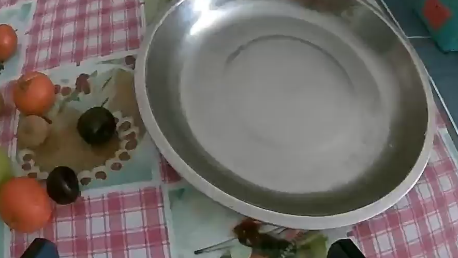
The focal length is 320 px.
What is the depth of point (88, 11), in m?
0.294
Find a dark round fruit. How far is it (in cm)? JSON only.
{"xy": [95, 125], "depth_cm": 21.7}
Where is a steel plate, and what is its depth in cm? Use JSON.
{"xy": [279, 95], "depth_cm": 24.2}
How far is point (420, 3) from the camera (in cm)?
26.3
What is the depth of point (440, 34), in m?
0.250
